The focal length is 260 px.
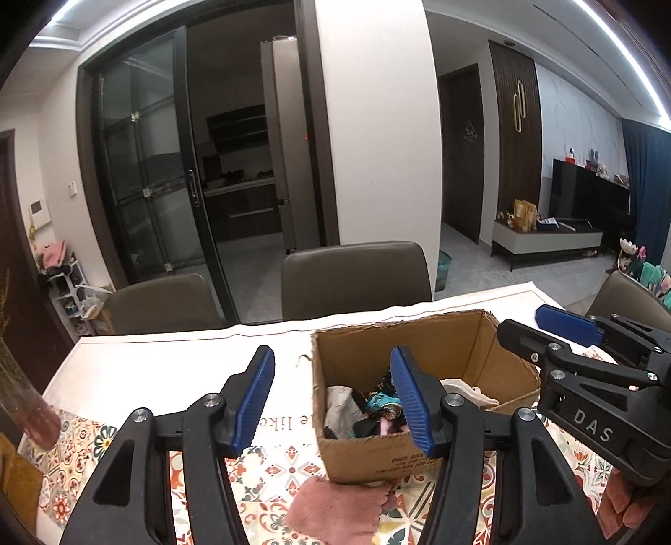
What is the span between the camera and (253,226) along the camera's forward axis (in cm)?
314.8

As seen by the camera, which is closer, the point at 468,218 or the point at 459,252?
the point at 459,252

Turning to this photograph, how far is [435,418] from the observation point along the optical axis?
2.77 inches

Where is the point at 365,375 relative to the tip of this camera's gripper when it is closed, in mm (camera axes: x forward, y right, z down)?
(207, 46, 88)

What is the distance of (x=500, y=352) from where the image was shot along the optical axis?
0.870 ft

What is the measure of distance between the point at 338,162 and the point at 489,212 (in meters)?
1.962

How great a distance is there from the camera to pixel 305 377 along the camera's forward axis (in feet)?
1.408

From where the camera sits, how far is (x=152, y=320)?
1.882ft

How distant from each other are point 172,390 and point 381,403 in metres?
0.392

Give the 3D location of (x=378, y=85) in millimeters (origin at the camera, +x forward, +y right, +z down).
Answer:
(958, 219, -967)

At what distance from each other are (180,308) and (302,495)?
53.6cm

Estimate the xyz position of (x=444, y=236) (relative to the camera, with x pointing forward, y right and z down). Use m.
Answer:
(2.891, 1.354, -0.596)

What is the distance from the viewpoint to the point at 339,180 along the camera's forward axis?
1.197m

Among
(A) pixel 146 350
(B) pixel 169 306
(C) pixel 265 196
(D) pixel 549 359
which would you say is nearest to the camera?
(D) pixel 549 359

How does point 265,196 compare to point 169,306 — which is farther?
point 265,196

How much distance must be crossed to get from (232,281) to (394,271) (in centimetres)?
200.5

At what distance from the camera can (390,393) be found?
0.288m

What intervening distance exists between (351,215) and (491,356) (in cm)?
111.0

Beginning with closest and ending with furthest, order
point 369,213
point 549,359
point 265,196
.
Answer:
point 549,359 < point 369,213 < point 265,196

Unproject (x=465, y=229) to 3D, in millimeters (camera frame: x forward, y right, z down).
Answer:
(2840, 1643, -685)

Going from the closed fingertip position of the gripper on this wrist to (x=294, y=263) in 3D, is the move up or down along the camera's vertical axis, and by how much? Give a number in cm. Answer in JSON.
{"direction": "up", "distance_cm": 8.8}

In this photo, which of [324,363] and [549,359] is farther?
[324,363]

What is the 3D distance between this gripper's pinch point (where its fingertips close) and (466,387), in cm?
19.4

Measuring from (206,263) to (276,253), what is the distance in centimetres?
135.4

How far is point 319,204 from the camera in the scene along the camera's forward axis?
1.314 m

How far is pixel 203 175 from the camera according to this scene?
2.996 meters

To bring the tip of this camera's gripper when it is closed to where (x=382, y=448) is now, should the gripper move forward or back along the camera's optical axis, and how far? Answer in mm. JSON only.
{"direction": "forward", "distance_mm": 55}
